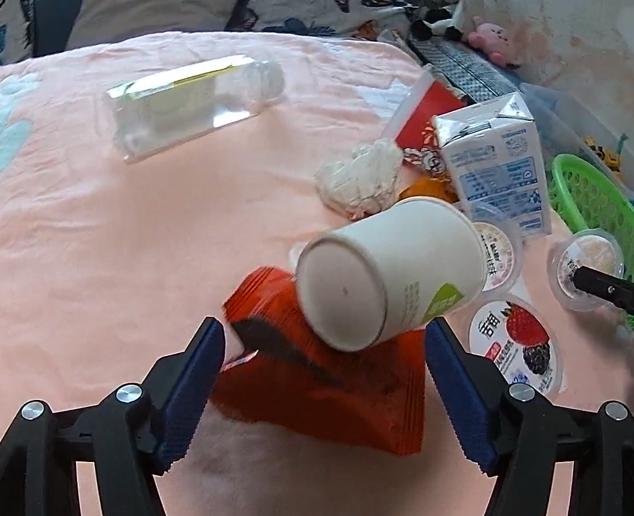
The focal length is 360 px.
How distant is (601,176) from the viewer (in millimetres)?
412

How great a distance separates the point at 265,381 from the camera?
0.471 feet

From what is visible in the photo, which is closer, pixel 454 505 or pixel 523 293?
pixel 454 505

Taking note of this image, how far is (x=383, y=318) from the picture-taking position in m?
0.140

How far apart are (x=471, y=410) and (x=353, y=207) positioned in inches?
7.02

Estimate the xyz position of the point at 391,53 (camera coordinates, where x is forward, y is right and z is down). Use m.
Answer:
(0.487, 0.117, -0.320)

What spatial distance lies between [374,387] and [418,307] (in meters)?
0.045

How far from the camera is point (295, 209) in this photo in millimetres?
251

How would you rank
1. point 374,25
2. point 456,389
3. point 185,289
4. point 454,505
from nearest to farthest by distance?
point 456,389 → point 454,505 → point 185,289 → point 374,25

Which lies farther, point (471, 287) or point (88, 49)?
point (88, 49)

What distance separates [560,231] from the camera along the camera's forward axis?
30.0cm

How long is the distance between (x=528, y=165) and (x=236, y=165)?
0.694 ft

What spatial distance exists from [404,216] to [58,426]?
0.160 meters

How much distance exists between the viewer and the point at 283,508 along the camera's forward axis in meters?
0.138

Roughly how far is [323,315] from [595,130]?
115.0cm

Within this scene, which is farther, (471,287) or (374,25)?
(374,25)

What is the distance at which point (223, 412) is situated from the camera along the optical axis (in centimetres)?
15.8

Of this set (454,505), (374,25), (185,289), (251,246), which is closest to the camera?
(454,505)

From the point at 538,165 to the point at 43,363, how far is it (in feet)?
1.054

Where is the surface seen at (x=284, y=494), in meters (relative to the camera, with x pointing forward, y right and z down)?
(0.143, -0.016, 0.113)

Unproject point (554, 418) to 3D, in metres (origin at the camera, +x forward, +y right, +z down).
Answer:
(0.062, 0.054, 0.038)

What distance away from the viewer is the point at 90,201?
0.722 ft

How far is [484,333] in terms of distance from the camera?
19.8 cm
